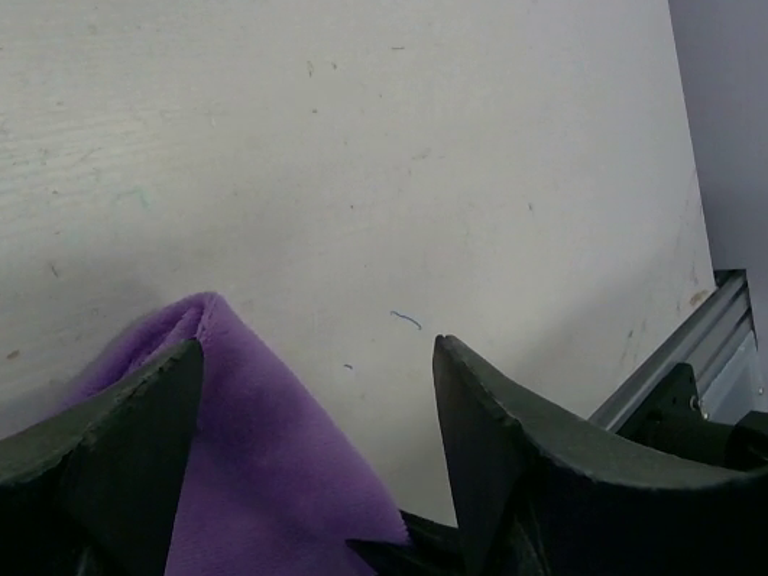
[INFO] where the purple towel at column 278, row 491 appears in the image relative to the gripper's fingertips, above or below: Below
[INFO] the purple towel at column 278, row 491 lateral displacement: Left 1.9 centimeters
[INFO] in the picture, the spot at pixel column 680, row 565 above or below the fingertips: Below
